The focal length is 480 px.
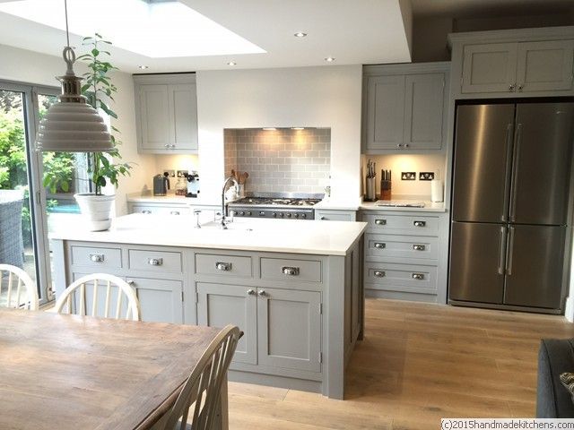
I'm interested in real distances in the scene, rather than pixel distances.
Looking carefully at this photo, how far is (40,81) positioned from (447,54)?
3981mm

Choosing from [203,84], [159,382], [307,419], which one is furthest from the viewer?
[203,84]

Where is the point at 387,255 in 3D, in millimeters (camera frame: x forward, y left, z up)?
(4805, -1004, -410)

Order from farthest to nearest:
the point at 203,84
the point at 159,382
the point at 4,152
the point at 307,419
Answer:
the point at 203,84 → the point at 4,152 → the point at 307,419 → the point at 159,382

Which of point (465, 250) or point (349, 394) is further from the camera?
point (465, 250)

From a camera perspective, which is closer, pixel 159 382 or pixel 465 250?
pixel 159 382

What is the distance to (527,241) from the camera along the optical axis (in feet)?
14.0

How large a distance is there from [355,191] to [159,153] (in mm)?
2447

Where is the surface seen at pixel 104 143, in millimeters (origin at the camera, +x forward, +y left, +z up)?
(2162, 825, 322)

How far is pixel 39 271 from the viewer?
14.7 ft

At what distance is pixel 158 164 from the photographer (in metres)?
6.14

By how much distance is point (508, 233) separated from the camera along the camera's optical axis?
4293 mm

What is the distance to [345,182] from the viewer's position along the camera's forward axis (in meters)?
5.02

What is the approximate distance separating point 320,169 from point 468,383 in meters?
2.98

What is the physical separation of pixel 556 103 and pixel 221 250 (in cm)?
314

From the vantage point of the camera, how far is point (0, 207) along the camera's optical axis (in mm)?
4121

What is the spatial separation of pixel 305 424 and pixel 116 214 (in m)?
3.59

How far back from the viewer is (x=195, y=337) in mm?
1868

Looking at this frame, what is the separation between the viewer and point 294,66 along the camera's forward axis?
4.95 m

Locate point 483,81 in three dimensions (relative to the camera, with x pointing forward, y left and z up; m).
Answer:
(4.27, -1.76, 1.19)

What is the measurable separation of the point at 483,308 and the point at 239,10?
3.41 meters

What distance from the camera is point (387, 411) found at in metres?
2.78

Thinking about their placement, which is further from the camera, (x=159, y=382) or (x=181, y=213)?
(x=181, y=213)
